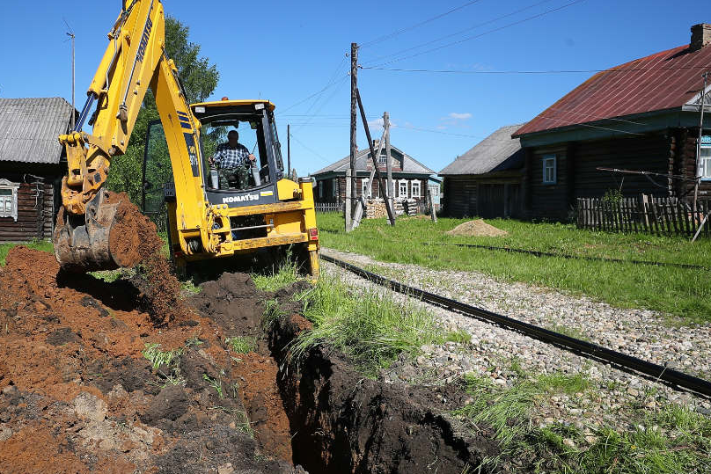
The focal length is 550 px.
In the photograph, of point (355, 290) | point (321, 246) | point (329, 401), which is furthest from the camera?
point (321, 246)

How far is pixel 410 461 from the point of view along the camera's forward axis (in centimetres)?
331

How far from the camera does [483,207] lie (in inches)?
1163

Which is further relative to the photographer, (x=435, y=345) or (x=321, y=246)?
(x=321, y=246)

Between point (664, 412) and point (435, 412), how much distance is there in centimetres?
153

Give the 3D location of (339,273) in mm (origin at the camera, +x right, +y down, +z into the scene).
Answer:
(-287, 636, 9651)

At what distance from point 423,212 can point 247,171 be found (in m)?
30.8

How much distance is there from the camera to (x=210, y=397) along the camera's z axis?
450 cm

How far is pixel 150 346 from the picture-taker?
5202 millimetres

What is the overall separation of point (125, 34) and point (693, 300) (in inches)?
292

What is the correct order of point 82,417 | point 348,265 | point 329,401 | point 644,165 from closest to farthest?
point 82,417 → point 329,401 → point 348,265 → point 644,165

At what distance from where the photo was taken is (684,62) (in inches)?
823

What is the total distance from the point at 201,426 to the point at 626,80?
23635 mm

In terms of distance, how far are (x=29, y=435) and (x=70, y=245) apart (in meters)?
2.23

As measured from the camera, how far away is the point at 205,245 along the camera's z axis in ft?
23.2

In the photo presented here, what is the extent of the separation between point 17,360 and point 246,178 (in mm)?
4738

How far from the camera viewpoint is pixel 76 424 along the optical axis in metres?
3.60

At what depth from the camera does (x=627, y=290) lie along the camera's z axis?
7.83 metres

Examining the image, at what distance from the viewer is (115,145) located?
5471 mm

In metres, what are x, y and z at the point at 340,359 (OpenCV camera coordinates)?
(-0.13, 1.08, 4.81)

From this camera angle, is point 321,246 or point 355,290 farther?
point 321,246

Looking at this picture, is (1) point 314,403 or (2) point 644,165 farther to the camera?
(2) point 644,165

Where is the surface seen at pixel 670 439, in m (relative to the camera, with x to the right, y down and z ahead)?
(1.89, 1.22, 3.30)
